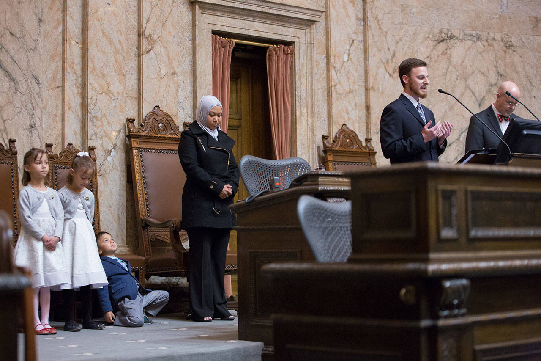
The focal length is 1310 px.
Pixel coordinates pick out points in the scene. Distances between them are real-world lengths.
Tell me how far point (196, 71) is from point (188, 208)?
374cm

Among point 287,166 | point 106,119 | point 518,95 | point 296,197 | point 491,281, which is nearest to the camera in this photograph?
point 491,281

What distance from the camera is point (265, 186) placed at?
26.0ft

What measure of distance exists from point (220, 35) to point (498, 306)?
9897mm

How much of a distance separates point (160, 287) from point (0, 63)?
7.91 feet

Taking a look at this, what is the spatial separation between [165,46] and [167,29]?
17cm

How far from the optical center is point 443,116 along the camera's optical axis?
15273mm

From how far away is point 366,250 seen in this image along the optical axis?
352 cm

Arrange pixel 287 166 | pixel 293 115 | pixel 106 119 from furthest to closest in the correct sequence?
pixel 293 115 > pixel 106 119 > pixel 287 166

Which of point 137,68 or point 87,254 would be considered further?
point 137,68

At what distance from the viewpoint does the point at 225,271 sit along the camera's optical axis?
10.3 meters

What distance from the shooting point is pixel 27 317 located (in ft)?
12.0

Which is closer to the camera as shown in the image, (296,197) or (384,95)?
(296,197)

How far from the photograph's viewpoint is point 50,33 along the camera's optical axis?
1123 cm

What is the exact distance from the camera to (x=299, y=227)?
650 centimetres

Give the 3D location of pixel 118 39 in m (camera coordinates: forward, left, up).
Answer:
(11.80, 1.36, 1.26)

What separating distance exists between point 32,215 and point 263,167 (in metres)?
1.44

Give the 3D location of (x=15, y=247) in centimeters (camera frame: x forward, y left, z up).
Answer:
(879, 171, -45)

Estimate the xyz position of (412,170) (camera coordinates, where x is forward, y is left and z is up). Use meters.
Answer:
(3.30, -0.36, 0.02)

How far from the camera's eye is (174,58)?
40.7 ft

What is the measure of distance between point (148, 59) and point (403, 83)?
16.9 ft

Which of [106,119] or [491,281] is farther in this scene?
[106,119]

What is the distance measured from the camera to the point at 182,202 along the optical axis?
9125 mm
